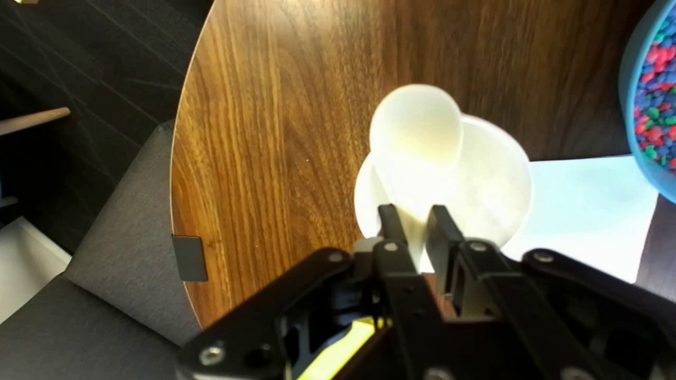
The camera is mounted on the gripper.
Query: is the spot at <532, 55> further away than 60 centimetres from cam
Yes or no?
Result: no
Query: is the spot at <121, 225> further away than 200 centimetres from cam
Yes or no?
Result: no
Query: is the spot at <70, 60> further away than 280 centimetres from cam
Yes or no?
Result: no
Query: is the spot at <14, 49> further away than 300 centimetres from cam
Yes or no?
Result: no
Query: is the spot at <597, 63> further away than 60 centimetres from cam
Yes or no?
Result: no
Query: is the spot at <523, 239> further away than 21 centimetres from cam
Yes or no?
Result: yes
